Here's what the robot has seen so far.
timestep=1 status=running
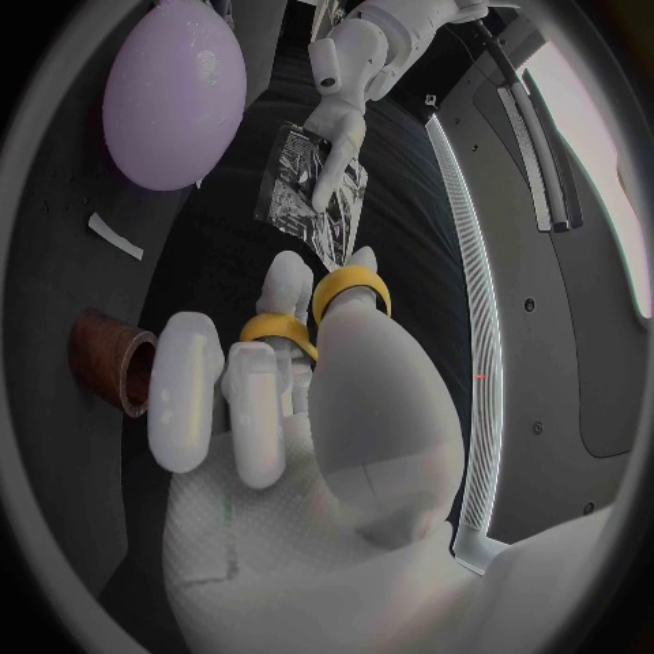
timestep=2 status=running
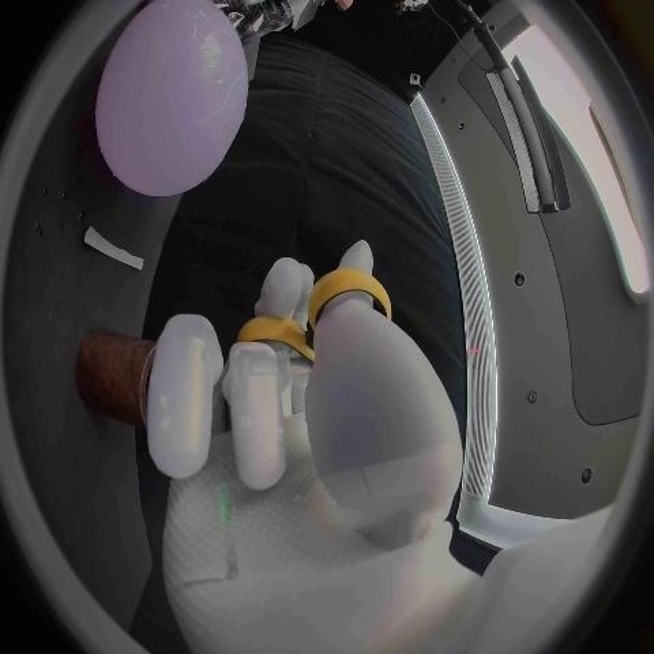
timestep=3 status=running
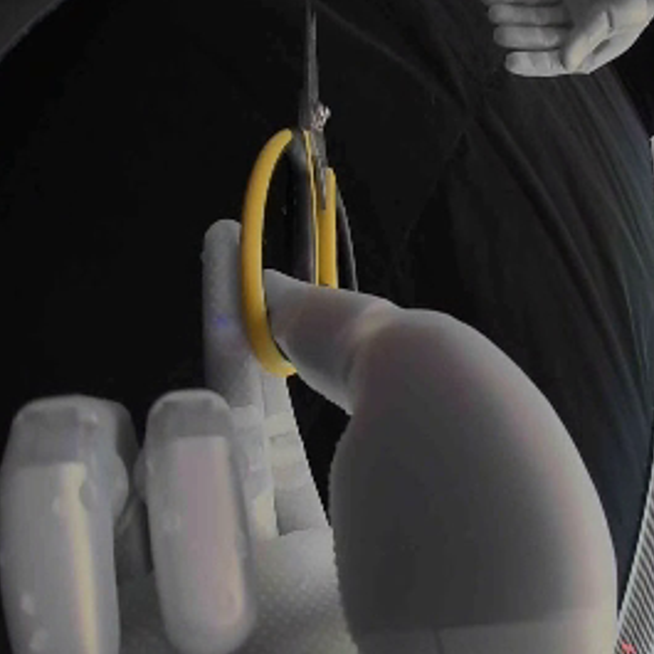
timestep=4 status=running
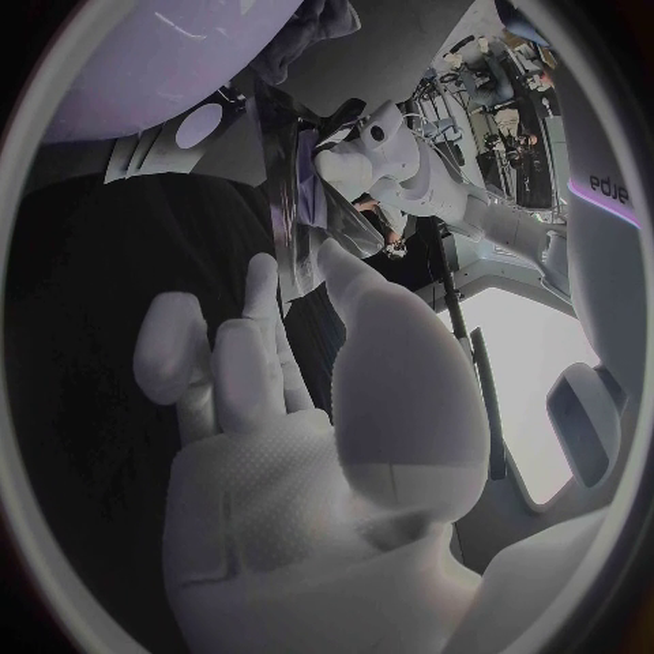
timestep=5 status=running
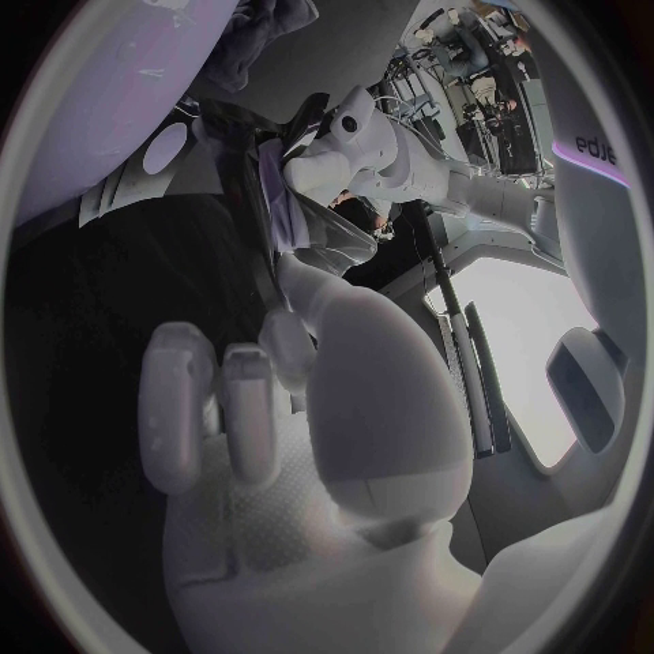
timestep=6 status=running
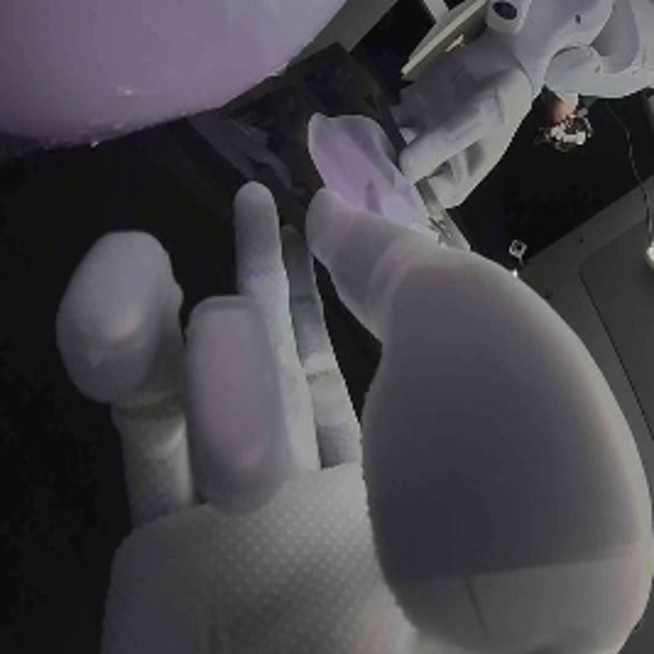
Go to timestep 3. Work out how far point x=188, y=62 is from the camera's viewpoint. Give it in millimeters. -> approximately 461 millimeters
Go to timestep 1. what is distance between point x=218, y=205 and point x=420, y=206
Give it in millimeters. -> approximately 1278 millimeters
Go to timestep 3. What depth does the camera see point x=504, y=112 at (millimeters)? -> approximately 733 millimeters
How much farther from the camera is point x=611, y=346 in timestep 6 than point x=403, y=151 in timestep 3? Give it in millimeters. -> 851 millimeters
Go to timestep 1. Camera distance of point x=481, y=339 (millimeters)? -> approximately 1039 millimeters
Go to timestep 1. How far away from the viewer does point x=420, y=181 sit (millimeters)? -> approximately 1197 millimeters
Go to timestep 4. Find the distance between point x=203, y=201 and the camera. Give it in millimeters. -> approximately 667 millimeters
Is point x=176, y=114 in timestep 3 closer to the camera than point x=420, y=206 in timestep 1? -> yep
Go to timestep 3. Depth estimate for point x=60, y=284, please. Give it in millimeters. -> approximately 362 millimeters
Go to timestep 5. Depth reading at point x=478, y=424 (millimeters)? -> approximately 346 millimeters
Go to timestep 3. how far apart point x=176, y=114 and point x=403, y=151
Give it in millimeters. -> approximately 391 millimeters
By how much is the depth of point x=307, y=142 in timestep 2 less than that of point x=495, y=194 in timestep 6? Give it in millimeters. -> 1544 millimeters
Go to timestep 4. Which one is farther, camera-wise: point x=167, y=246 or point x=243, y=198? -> point x=243, y=198
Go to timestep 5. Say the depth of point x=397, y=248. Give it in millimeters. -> approximately 2572 millimeters
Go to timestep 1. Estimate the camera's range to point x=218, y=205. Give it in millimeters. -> approximately 616 millimeters
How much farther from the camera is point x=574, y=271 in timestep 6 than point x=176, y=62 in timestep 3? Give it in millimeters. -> 1532 millimeters
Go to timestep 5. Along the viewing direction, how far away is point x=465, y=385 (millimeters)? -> approximately 417 millimeters
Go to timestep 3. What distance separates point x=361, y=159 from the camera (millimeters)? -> approximately 548 millimeters
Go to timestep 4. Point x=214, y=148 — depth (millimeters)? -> approximately 259 millimeters
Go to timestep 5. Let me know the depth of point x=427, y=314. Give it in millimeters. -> approximately 1969 millimeters
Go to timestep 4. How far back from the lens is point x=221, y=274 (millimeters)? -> approximately 700 millimeters
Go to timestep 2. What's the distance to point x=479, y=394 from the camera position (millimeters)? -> approximately 1001 millimeters
